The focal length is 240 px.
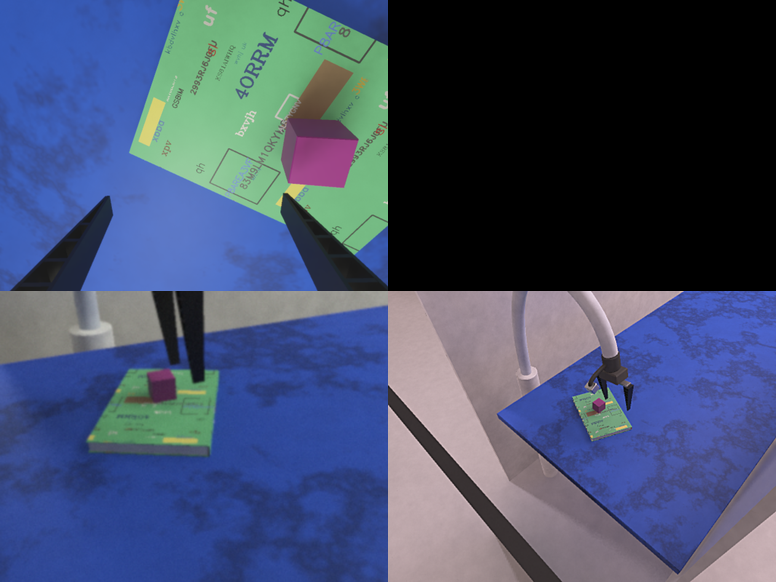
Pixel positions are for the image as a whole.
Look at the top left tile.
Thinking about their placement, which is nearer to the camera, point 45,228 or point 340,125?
point 340,125

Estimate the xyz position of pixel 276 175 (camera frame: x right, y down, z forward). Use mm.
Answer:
(66, 24, 195)

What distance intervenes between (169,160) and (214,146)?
4.1 centimetres

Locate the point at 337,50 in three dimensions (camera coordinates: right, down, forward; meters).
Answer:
(0.089, -0.059, 0.152)

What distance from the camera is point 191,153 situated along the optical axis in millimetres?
200

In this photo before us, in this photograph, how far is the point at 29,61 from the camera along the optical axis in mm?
207

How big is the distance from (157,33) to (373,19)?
5.62 inches

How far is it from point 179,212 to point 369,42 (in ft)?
0.672

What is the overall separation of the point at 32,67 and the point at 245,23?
0.589 ft

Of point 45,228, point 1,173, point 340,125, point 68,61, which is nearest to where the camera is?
point 340,125

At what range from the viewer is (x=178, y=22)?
160 millimetres

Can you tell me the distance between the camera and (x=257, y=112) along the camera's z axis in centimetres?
17.7

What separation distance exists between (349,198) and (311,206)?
0.093 feet

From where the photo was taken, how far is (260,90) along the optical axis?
0.557ft

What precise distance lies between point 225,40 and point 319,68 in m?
0.063

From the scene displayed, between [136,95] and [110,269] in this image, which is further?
[110,269]

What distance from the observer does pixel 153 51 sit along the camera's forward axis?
186mm

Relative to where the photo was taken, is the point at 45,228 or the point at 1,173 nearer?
the point at 1,173

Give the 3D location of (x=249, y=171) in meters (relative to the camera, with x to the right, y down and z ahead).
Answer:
(0.045, 0.021, 0.198)

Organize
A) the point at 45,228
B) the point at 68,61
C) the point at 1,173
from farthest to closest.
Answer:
the point at 45,228, the point at 1,173, the point at 68,61

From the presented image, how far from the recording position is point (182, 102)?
183 mm

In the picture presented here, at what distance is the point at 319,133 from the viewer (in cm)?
14.8

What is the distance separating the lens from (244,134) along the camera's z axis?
0.185m
